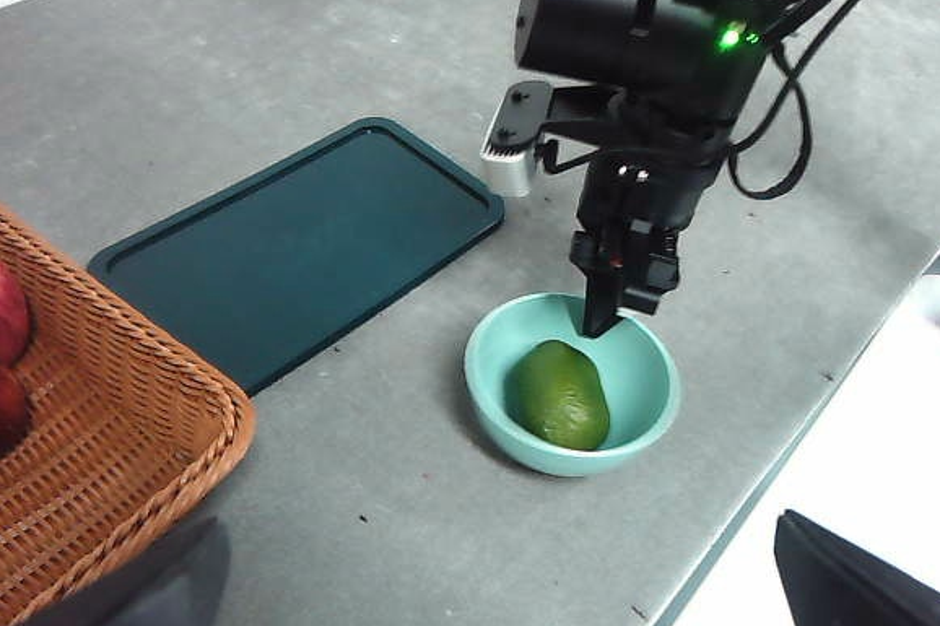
<question>Measure the sideways offset of the avocado from the jaws. Round it.</question>
<answer>0.03 m right</answer>
<question>What advance is still needed to bring the fingertips level with the avocado? Round it.</question>
<answer>~0.28 m</answer>
<question>What's the distance between the gripper's fingertips and the teal bowl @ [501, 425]? Round it.</question>
<answer>~0.29 m</answer>
